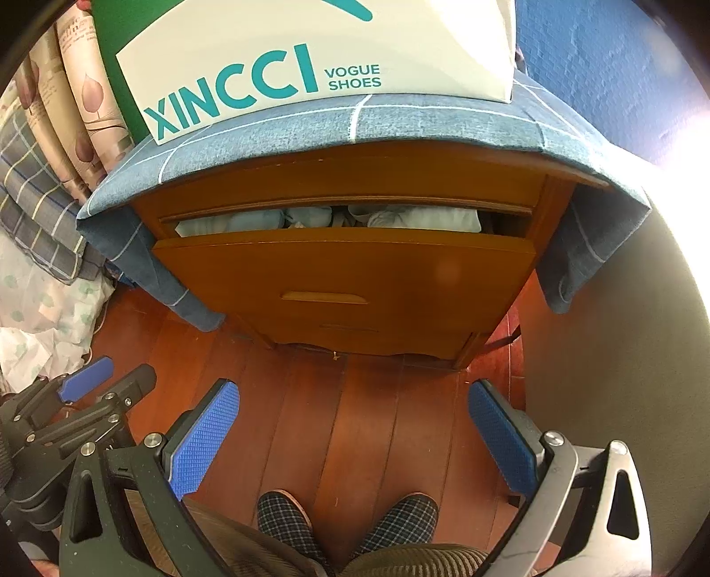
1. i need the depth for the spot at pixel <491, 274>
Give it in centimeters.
23.4
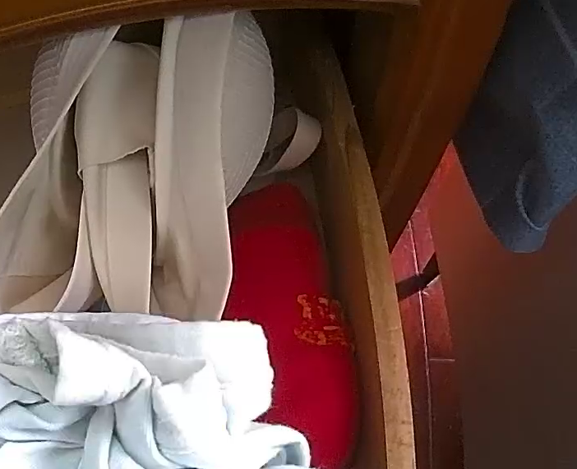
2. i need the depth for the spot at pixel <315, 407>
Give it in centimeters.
16.8
